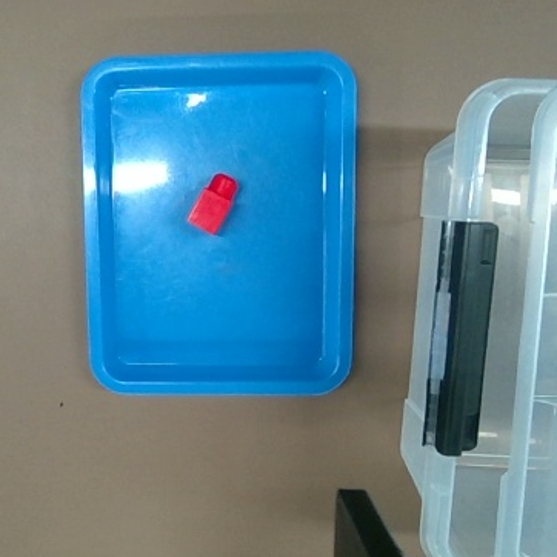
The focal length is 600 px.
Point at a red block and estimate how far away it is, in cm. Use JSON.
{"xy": [214, 203], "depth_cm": 58.0}
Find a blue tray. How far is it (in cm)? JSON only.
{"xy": [239, 311], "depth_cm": 62.4}
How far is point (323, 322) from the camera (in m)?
0.619
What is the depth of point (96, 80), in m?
0.579
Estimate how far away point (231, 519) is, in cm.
65.5
